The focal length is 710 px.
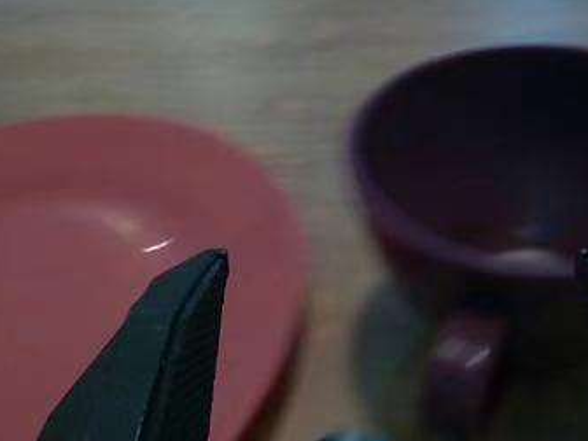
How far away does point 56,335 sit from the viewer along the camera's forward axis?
22.0 centimetres

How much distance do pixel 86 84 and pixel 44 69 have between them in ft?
0.115

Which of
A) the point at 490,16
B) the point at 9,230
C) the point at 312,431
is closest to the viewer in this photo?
the point at 312,431

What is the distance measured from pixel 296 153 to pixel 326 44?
0.098m

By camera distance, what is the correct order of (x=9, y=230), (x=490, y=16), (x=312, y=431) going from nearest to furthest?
(x=312, y=431) → (x=9, y=230) → (x=490, y=16)

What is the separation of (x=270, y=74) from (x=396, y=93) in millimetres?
148

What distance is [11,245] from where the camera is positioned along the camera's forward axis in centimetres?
25.1

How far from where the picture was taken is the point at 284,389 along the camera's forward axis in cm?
19.3

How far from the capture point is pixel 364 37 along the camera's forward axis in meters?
0.352

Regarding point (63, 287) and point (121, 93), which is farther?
point (121, 93)

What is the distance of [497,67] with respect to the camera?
0.666 ft

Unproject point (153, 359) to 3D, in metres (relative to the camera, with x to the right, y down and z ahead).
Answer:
(-0.015, 0.015, 0.079)

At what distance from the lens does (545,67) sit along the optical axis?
0.201m

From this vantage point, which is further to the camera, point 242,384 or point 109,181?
point 109,181

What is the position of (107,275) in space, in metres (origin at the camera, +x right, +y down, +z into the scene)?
(-0.061, 0.018, 0.236)

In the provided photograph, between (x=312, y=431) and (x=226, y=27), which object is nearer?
(x=312, y=431)

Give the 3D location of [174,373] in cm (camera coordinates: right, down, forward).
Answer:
(-1.3, 1.7, 7.9)

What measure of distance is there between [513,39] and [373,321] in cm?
18.8

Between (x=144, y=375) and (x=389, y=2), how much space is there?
13.34 inches

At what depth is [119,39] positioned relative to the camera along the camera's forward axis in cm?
38.5

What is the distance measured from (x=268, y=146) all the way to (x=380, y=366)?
117mm

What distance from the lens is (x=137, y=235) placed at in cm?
24.6

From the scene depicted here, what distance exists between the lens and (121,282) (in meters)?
0.233
